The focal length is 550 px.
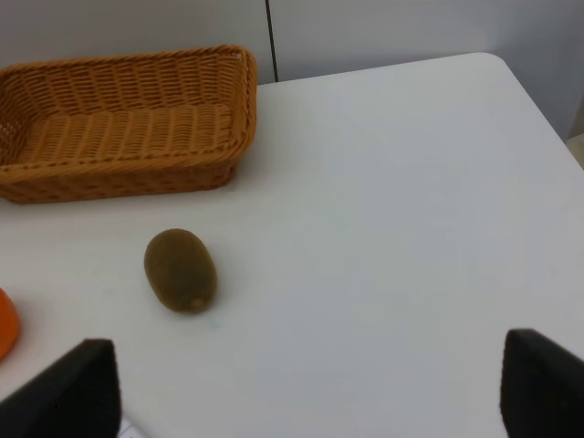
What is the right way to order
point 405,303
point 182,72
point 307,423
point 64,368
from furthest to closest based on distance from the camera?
point 182,72, point 405,303, point 307,423, point 64,368

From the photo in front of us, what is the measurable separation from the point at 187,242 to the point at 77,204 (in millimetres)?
172

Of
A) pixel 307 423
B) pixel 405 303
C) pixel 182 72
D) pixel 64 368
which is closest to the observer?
pixel 64 368

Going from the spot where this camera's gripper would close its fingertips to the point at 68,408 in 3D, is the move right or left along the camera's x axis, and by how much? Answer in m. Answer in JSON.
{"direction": "left", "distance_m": 0.043}

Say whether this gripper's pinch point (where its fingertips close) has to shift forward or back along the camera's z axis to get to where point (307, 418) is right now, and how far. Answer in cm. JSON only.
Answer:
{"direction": "forward", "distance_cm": 25.9}

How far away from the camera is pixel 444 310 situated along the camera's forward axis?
0.433 m

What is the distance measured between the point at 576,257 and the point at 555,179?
0.340ft

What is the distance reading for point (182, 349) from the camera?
0.426 metres

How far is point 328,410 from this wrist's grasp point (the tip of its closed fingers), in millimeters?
281

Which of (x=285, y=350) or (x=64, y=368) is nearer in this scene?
(x=64, y=368)

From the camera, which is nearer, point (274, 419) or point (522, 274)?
point (274, 419)

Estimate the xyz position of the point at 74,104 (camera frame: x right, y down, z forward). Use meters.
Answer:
(-0.259, -0.142, 0.668)

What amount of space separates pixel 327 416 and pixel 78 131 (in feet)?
1.484

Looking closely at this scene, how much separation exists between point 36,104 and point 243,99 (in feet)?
0.882

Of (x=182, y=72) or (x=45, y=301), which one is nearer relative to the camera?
(x=45, y=301)

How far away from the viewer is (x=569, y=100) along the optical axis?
0.778 m

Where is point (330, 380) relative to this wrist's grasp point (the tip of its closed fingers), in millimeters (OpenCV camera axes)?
(25, 83, 278)

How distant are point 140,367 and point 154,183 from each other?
0.192 metres

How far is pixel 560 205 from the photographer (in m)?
0.506

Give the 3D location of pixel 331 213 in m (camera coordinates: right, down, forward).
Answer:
(0.040, -0.009, 0.523)

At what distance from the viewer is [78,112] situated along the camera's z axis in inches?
26.54

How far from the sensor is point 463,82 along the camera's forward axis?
67.0cm

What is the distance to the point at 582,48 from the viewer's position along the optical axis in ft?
2.367

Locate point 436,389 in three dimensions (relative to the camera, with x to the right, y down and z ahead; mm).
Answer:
(102, 116, 386)

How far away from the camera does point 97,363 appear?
108mm

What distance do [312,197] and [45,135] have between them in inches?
13.19

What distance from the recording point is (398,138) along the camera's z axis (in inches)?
23.60
